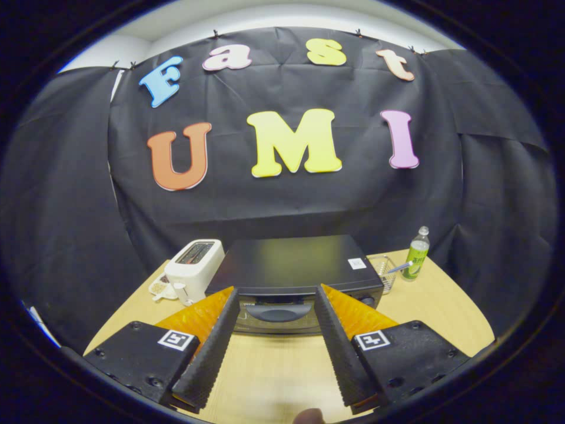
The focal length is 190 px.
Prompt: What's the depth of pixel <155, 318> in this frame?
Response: Approximately 35.5 cm

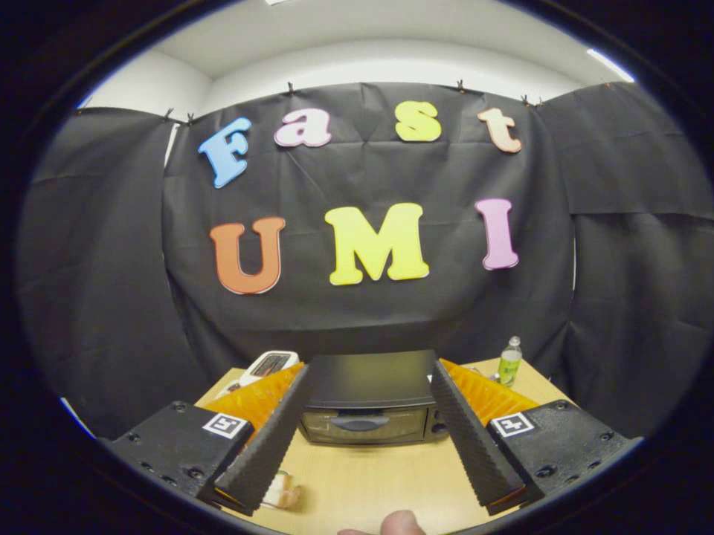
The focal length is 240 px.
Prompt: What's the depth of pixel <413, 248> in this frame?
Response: Approximately 81.3 cm

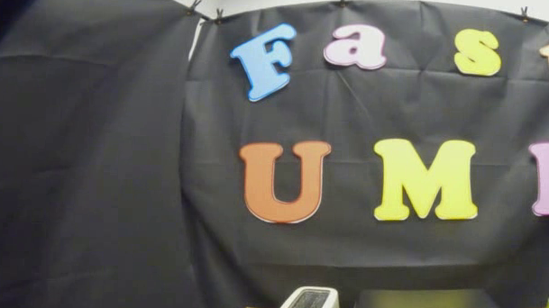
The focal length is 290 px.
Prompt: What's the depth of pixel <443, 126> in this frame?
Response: Approximately 86.5 cm

